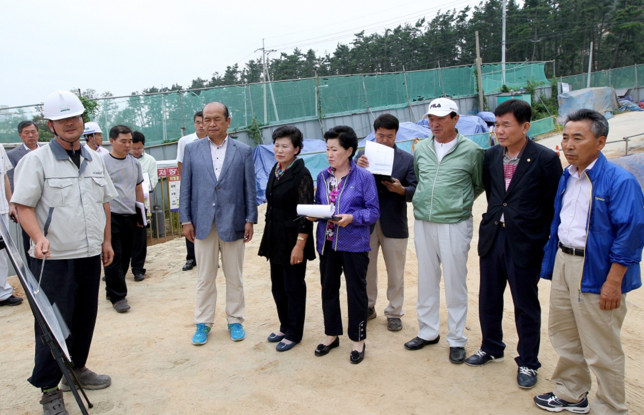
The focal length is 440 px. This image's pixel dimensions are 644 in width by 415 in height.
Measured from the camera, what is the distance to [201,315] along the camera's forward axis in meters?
3.87

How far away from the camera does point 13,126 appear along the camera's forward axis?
9.87 m

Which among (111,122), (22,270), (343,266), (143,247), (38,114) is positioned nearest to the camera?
(22,270)

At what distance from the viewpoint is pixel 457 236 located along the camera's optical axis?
3.35 metres

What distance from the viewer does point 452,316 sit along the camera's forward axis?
11.2 ft

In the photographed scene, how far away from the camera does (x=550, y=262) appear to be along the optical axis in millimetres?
2782

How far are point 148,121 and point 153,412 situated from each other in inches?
448

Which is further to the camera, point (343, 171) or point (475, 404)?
point (343, 171)

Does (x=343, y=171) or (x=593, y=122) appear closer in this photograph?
(x=593, y=122)

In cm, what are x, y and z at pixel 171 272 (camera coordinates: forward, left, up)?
(591, 199, -86)

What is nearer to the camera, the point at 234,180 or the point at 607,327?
the point at 607,327

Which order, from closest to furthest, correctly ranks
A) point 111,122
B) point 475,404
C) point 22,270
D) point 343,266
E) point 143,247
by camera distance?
point 22,270 < point 475,404 < point 343,266 < point 143,247 < point 111,122

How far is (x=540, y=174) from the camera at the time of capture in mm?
2919

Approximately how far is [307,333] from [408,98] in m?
20.5

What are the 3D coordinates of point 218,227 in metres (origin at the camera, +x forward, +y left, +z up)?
(3.73, 0.87, -0.16)

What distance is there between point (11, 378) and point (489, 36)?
5478 cm

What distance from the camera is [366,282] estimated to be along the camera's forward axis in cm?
373

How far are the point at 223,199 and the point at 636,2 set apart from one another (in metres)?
61.5

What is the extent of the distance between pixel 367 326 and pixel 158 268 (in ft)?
11.1

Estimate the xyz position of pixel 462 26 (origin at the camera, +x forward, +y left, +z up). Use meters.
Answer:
(48.83, -15.46, 19.94)

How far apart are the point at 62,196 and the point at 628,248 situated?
3.34 meters

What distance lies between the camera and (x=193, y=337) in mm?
3799

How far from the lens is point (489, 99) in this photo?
26.8m
